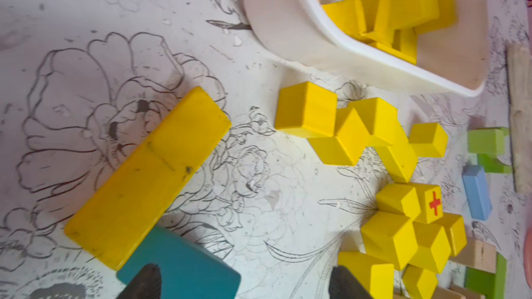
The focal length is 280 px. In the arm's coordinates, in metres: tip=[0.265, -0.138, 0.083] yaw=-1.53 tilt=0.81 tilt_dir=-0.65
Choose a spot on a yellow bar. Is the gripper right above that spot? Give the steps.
Yellow bar: at (147, 173)
Where the gripper would land: (185, 241)
Error right in the picture ≈ -0.020 m
Error up in the picture ≈ 0.033 m
Picture right, in the arm's axes = (cos(yaw), sin(yaw)) = (cos(-1.53), sin(-1.53)) = (0.041, -0.999)
Picture up, in the arm's axes = (-sin(yaw), cos(yaw)) = (0.999, 0.041)
Move = error right × picture right + error up × picture up = -0.020 × (0.041, -0.999) + 0.033 × (0.999, 0.041) = (0.032, 0.021) m
Goal = tip + move = (0.265, -0.138) + (0.032, 0.021) = (0.297, -0.117) m
Distance to move = √(0.032² + 0.021²) = 0.038 m
Lined up (within 0.02 m)? 0.038 ≥ 0.02, so no
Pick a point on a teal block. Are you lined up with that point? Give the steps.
Teal block: at (181, 288)
Where the gripper would land: (185, 241)
Error right in the picture ≈ -0.003 m
Error up in the picture ≈ -0.019 m
Picture right, in the arm's axes = (cos(yaw), sin(yaw)) = (cos(-1.53), sin(-1.53)) = (0.041, -0.999)
Picture up, in the arm's axes = (-sin(yaw), cos(yaw)) = (0.999, 0.041)
Move = error right × picture right + error up × picture up = -0.003 × (0.041, -0.999) + (-0.019) × (0.999, 0.041) = (-0.019, 0.002) m
Goal = tip + move = (0.265, -0.138) + (-0.019, 0.002) = (0.246, -0.136) m
Distance to move = √((-0.019)² + 0.002²) = 0.019 m
Lined up (within 0.02 m)? 0.019 < 0.02, so yes
